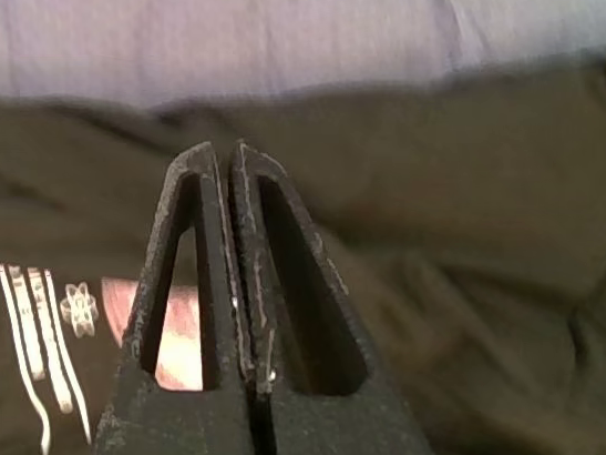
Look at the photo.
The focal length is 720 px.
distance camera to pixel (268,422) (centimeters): 8.0
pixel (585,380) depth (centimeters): 29.5
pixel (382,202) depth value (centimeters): 31.4
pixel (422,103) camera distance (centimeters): 30.7
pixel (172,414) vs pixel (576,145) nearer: pixel (172,414)
